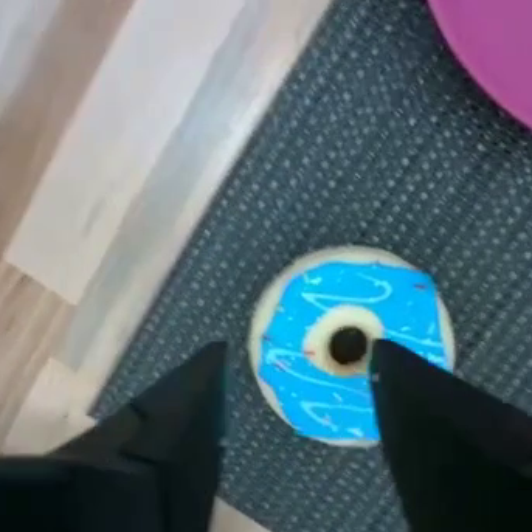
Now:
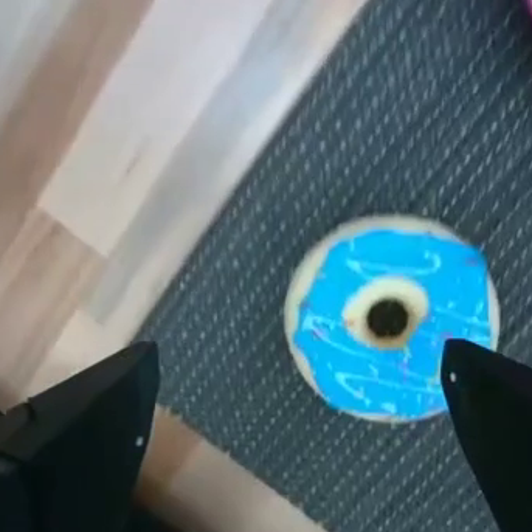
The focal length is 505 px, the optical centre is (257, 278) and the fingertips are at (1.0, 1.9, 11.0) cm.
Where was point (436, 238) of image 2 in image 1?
[387, 265]
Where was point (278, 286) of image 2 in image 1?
[242, 321]
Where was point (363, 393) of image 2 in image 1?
[330, 420]
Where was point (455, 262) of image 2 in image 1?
[405, 288]
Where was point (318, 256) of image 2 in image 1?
[276, 290]
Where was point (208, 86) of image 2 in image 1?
[161, 135]
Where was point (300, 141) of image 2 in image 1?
[252, 182]
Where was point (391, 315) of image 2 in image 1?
[355, 343]
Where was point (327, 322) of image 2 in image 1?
[289, 353]
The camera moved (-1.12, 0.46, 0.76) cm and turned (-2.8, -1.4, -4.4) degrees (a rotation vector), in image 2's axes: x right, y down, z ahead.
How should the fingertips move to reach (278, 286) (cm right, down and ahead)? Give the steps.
Match in image 1: (242, 321)
Lens distortion: small
Without the rotation = (242, 321) rotated by (2.8, 1.4, 4.4) degrees = (252, 295)
Parallax in x = 252 - 278 = -26 px
Pixels from centre = 252 - 257 = -5 px
Depth = (focal length × move right - pixels from centre × move ahead) / parallax = (505 × (-1.12) - (-5) × 0.76) / (-26) = (-565.6 - (-3.8)) / (-26) = -561.8 / (-26) = 21.6 cm
Right of the camera = (x - centre x) × depth / focal length = (278 - 257) × 21.6 / 505 = 0.9 cm
Down from the camera = (y - centre y) × depth / focal length = (286 - 278) × 21.6 / 505 = 0.3 cm
From the fingertips = (right, down, depth) - fingertips = (0.9, 0.3, 21.6) - (1.0, 1.9, 11.0) = (-0.1, -1.6, 10.6) cm
Between the fingers? no
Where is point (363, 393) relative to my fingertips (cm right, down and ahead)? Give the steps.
Match in image 1: (330, 420)
Lens distortion: small
Without the rotation = (330, 420) rotated by (2.8, 1.4, 4.4) degrees = (332, 400)
Parallax in x = 332 - 363 = -31 px
Pixels from centre = 332 - 257 = 75 px
Depth = (focal length × move right - pixels from centre × move ahead) / parallax = (505 × (-1.12) - 75 × 0.76) / (-31) = (-565.6 - 57) / (-31) = -622.6 / (-31) = 20.1 cm
Right of the camera = (x - centre x) × depth / focal length = (363 - 257) × 20.1 / 505 = 4.2 cm
Down from the camera = (y - centre y) × depth / focal length = (393 - 278) × 20.1 / 505 = 4.6 cm
From the fingertips = (right, down, depth) - fingertips = (4.2, 4.6, 20.1) - (1.0, 1.9, 11.0) = (3.2, 2.7, 9.1) cm
Between the fingers? no
